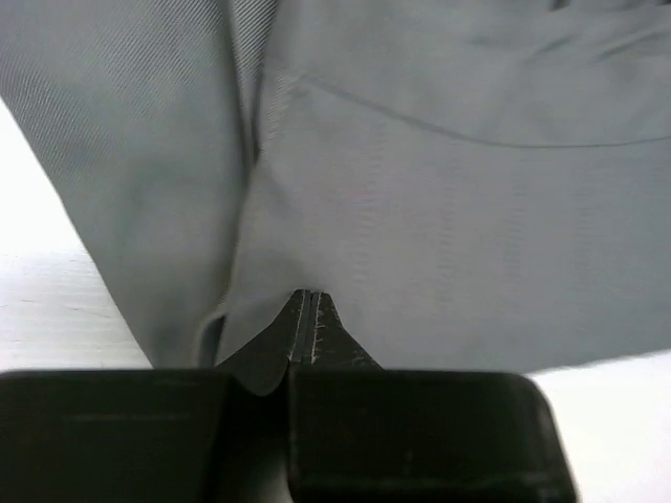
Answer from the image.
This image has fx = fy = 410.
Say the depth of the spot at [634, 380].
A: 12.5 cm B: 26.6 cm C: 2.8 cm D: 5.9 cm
B
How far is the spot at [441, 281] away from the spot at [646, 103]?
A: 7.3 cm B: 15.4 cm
B
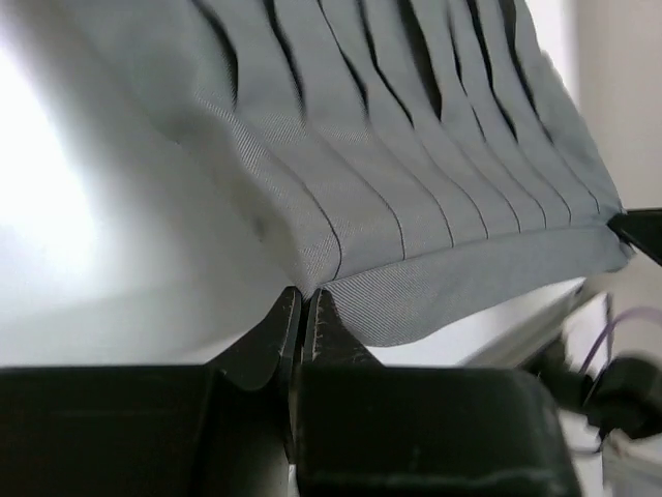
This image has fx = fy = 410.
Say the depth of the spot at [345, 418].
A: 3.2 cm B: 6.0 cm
A
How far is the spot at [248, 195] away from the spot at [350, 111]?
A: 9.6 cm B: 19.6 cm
A
